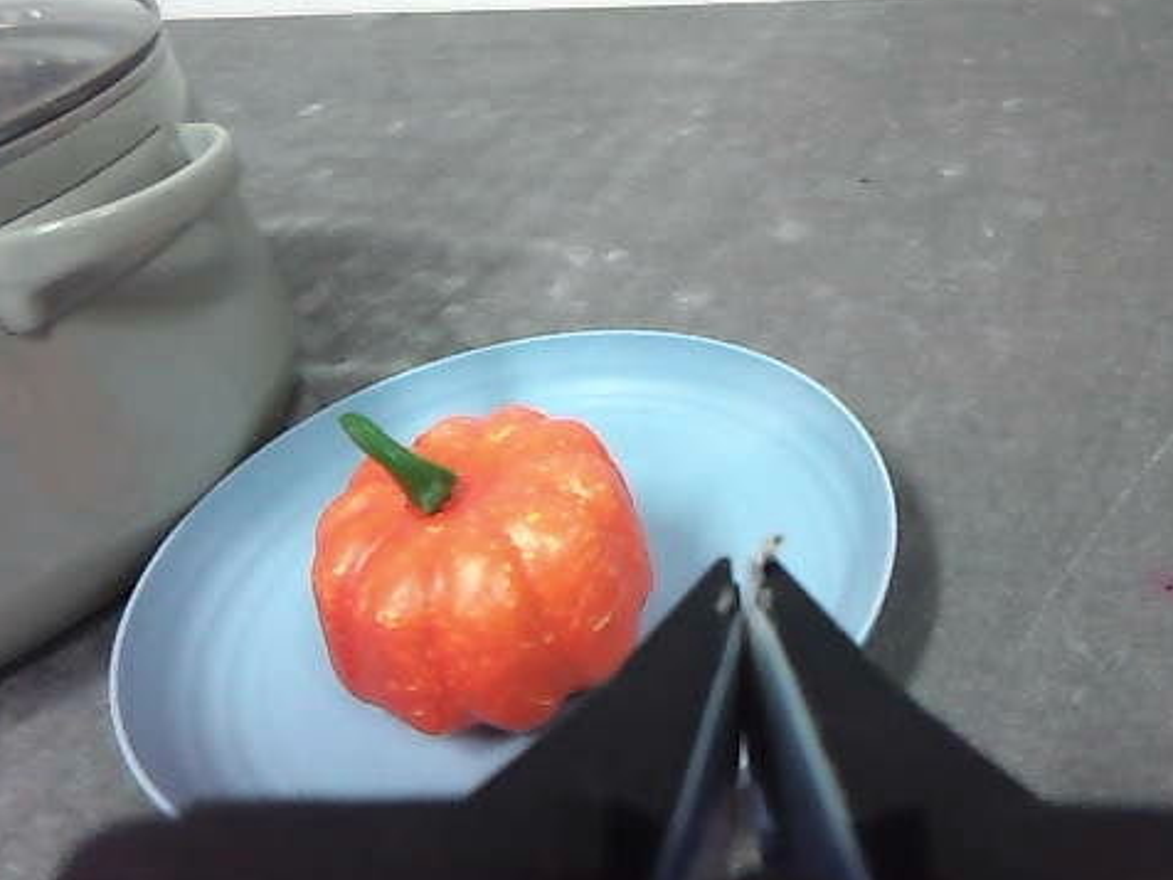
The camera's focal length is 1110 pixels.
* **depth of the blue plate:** 34.8 centimeters
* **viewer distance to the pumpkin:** 24.3 centimeters
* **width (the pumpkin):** 7.4 centimeters
